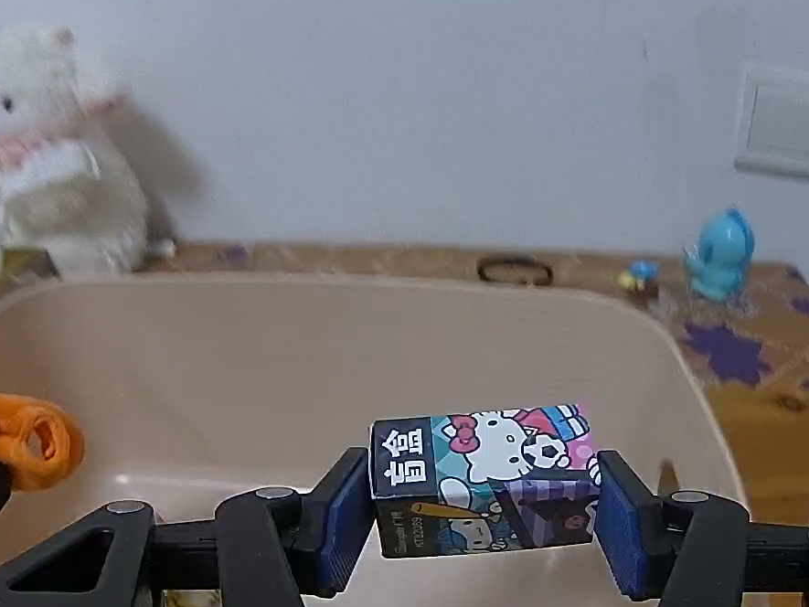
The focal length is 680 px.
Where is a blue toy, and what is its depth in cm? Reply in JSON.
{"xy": [718, 252], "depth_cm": 50.9}
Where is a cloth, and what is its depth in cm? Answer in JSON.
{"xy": [8, 441], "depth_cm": 17.1}
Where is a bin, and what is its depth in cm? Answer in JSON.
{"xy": [325, 326], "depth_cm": 28.1}
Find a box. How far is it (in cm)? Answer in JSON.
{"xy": [484, 485], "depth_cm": 12.1}
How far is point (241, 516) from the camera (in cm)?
8.9
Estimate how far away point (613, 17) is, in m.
0.495
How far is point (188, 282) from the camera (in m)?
0.269
